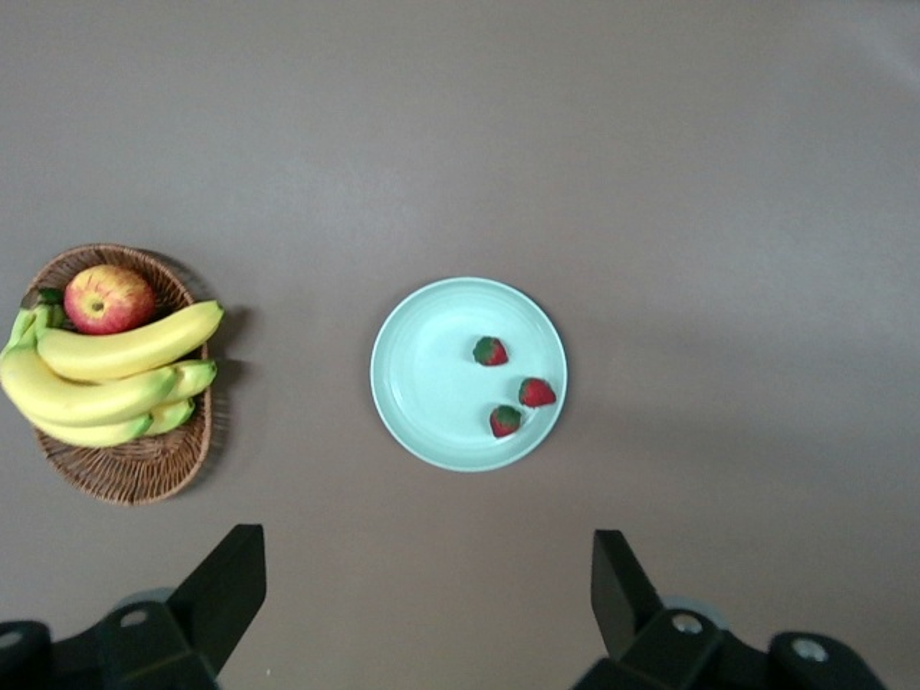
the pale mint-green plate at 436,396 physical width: 7.8 in
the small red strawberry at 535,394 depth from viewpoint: 21.8 in
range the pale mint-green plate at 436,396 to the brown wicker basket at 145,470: 13.3 in
